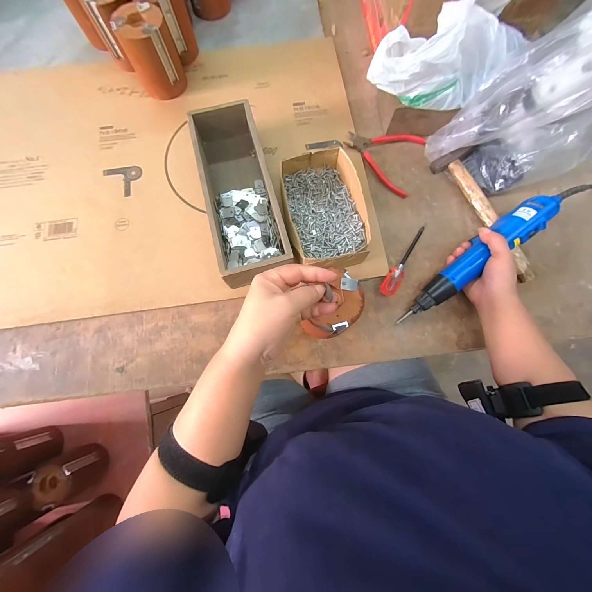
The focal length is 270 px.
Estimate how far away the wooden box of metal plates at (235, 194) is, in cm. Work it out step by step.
Edges: (200, 109), (249, 283)
Actual span across the view ≈ 27.9 cm
Span in pixels = sqrt((249 - 200)^2 + (283 - 109)^2) = 181 px
Depth = focal length * actual span / span in pixels = 270 * 27.9 / 181 = 41.6 cm
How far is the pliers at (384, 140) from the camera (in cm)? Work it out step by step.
Edges: (344, 142), (426, 142)
Actual span across the view ≈ 14.4 cm
Span in pixels = 426 - 344 = 82 px
Depth = focal length * actual span / span in pixels = 270 * 14.4 / 82 = 47.4 cm
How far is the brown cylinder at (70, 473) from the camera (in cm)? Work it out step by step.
Edges: (32, 497), (107, 451)
Actual span across the view ≈ 17.4 cm
Span in pixels = sqrt((107 - 32)^2 + (497 - 451)^2) = 88 px
Depth = focal length * actual span / span in pixels = 270 * 17.4 / 88 = 53.4 cm
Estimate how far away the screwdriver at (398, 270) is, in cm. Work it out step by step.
Edges: (424, 227), (382, 295)
Actual span across the view ≈ 12.8 cm
Span in pixels = sqrt((424 - 382)^2 + (295 - 227)^2) = 80 px
Depth = focal length * actual span / span in pixels = 270 * 12.8 / 80 = 43.2 cm
